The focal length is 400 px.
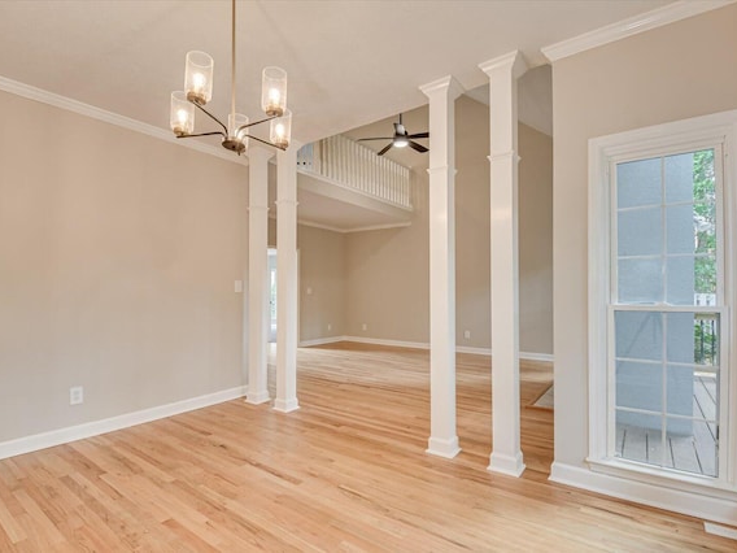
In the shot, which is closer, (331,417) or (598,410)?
(598,410)

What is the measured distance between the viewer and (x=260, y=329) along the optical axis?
14.2ft

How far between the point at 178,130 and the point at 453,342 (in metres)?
2.26

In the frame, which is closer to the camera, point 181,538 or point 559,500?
point 181,538

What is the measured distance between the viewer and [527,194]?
695cm

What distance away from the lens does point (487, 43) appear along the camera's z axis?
253 cm

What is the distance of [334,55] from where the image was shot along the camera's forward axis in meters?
2.66

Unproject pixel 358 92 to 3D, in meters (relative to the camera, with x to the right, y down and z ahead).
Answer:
(-0.08, -1.47, 3.16)

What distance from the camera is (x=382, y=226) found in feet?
28.7

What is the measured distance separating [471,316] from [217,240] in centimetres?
505

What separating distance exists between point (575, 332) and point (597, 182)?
933 mm

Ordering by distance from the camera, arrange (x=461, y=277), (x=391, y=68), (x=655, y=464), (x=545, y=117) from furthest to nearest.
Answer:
(x=461, y=277), (x=545, y=117), (x=391, y=68), (x=655, y=464)

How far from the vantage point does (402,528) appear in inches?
79.1

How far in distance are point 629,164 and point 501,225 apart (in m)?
0.79

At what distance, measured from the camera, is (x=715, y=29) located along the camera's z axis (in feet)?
7.05

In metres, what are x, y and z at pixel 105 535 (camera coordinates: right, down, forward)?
(-1.31, 1.29, 1.93)

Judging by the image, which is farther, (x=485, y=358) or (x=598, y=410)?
(x=485, y=358)

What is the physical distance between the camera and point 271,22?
2323 millimetres

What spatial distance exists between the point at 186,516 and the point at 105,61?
2931mm

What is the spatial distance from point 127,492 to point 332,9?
10.0ft

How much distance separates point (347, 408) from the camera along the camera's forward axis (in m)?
4.09

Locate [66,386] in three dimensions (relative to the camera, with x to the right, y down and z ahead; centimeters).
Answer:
(-245, 89, 315)

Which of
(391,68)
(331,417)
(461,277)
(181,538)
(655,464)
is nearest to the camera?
(181,538)
